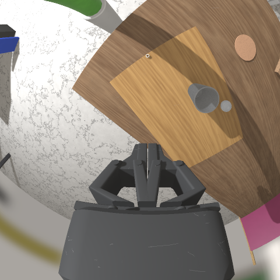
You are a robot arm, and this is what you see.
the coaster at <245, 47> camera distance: 27.6 cm.
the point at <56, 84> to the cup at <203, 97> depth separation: 87.1 cm.
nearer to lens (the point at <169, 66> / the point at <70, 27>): The point at <169, 66>.
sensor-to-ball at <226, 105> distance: 37.1 cm.
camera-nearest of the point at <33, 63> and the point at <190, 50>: The point at <190, 50>.
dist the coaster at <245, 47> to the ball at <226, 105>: 22.5 cm.
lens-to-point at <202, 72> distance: 35.5 cm.
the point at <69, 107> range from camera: 139.3 cm.
